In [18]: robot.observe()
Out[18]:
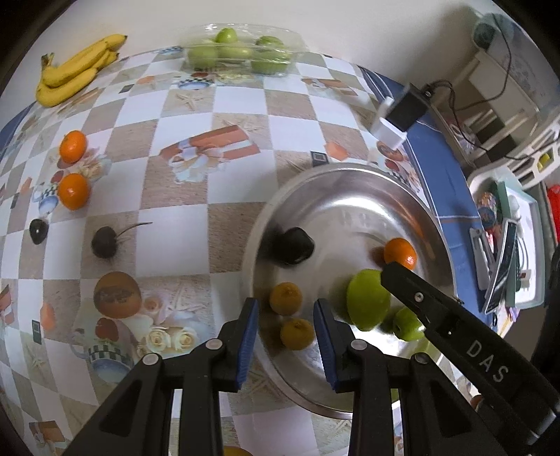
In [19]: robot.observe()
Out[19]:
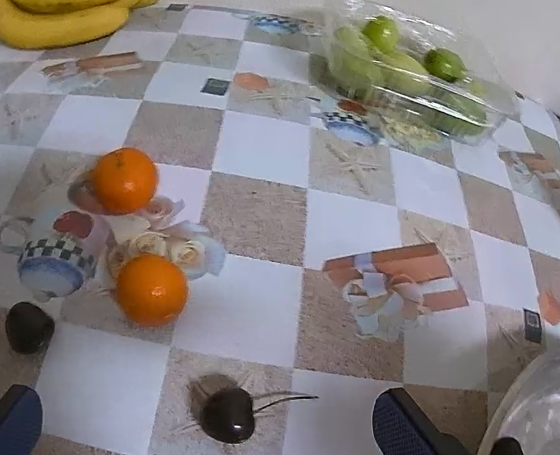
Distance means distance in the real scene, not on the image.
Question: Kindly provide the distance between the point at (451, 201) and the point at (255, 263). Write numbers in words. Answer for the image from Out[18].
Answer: thirty-five centimetres

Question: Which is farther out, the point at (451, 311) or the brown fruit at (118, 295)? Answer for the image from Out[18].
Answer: the brown fruit at (118, 295)

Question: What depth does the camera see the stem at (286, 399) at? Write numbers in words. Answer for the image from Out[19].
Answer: nineteen centimetres

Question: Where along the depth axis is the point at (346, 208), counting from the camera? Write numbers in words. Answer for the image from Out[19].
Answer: twenty-seven centimetres

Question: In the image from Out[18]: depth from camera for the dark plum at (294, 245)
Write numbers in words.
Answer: seventeen centimetres

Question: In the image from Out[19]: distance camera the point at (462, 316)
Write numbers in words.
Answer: twenty-five centimetres

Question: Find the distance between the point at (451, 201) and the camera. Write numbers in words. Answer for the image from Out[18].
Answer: twenty-eight centimetres

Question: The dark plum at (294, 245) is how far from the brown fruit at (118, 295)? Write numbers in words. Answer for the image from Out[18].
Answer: sixteen centimetres

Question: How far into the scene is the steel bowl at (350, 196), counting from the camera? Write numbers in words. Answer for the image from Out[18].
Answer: twenty-one centimetres

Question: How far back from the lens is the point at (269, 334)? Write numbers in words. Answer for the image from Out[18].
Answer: fifteen centimetres

